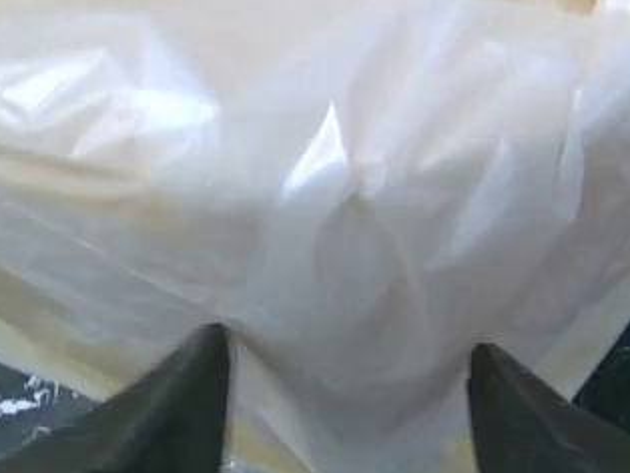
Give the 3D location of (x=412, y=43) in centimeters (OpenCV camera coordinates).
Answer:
(1.2, -2.5, 10.1)

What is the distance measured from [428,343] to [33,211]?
6.3 cm

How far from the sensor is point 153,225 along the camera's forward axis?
4.26 inches

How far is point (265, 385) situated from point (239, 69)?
0.07 meters

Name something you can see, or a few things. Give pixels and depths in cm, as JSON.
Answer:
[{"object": "hem", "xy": [364, 371], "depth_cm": 13.2}]

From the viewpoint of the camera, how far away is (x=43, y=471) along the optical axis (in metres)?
0.09

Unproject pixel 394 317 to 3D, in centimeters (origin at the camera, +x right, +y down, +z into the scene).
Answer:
(1.2, 1.2, 11.6)

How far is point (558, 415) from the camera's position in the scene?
0.10 m

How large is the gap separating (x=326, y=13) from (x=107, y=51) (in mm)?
30

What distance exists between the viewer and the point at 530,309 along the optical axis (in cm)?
12.5

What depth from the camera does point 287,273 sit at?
11.0 centimetres

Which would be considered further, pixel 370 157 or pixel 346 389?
pixel 346 389

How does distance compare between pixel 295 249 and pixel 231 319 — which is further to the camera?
pixel 231 319

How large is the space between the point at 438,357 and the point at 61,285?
70mm

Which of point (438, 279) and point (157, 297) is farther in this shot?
point (157, 297)

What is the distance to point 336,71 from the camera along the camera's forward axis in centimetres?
9.9

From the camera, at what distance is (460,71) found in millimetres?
98

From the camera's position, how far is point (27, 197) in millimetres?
113
